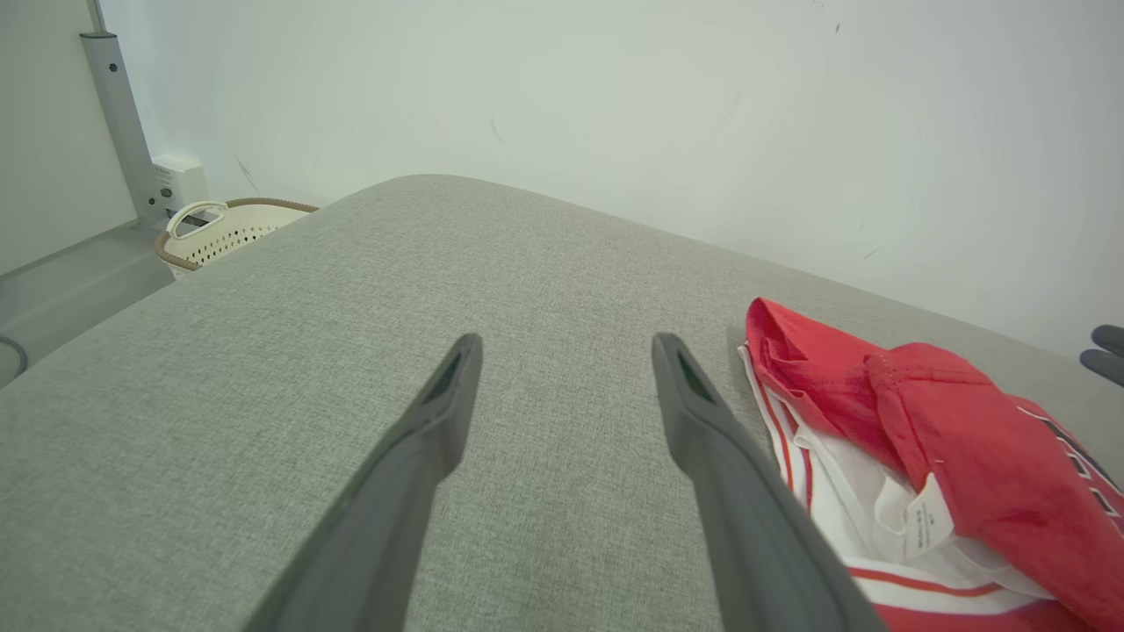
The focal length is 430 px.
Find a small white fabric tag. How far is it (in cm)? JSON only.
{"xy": [926, 512], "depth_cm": 16.9}
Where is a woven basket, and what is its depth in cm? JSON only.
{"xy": [251, 216], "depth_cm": 70.2}
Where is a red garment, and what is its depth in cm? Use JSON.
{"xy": [903, 400], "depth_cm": 20.4}
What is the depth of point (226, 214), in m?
0.681
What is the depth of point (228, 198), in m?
0.746
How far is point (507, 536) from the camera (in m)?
0.168
